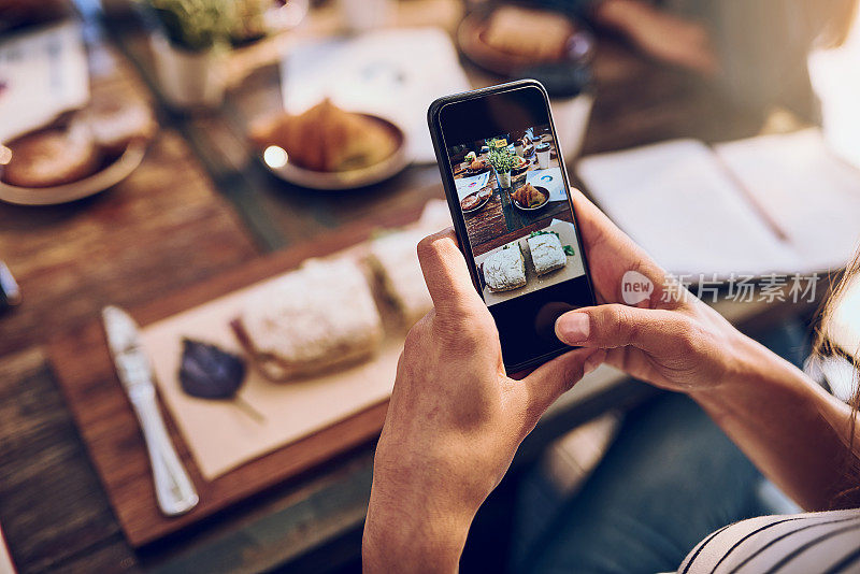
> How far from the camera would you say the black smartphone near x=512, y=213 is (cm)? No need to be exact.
approx. 39 cm
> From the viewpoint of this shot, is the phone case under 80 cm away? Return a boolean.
true
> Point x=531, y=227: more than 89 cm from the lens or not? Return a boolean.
false
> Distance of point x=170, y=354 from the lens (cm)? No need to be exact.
approx. 49 cm
